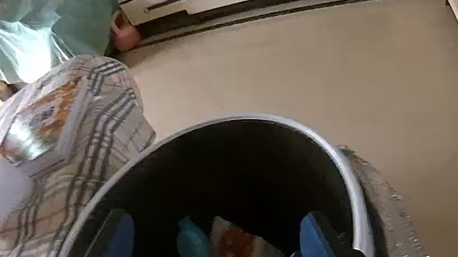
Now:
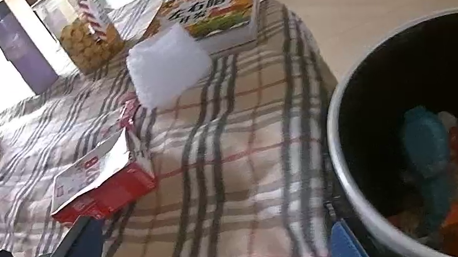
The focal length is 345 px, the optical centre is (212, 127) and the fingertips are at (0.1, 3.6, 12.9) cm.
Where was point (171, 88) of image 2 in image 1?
out of view
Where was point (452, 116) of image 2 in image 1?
[225, 221]
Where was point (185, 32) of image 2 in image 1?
[7, 161]
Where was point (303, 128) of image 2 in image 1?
out of view
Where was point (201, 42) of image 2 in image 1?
[22, 166]
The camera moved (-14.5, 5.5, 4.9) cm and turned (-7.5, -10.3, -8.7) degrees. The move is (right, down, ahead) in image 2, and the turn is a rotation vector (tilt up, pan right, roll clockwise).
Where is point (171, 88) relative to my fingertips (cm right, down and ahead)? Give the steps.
Match in image 1: out of view, so can't triangulate
Depth ~ 31.2 cm
Right of the camera = (x - centre x) * depth / focal length = (171 - 212) * 31.2 / 345 = -3.7 cm
Down from the camera = (y - centre y) * depth / focal length = (88 - 127) * 31.2 / 345 = -3.5 cm
Offset = (right, down, depth) - fingertips = (-3.7, -3.5, 31.2) - (0.1, 3.6, 12.9) = (-3.8, -7.1, 18.3) cm
Between the fingers? no
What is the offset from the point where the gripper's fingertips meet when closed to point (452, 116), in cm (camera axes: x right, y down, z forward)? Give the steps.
Match in image 1: (225, 221)
Lens distortion: too large to triangulate
Depth ~ 23.4 cm
Right of the camera ~ 19.8 cm
Down from the camera ~ -0.9 cm
Offset = (right, down, depth) - fingertips = (19.8, -0.9, 23.4) - (0.1, 3.6, 12.9) = (19.7, -4.5, 10.5) cm
Between the fingers? no
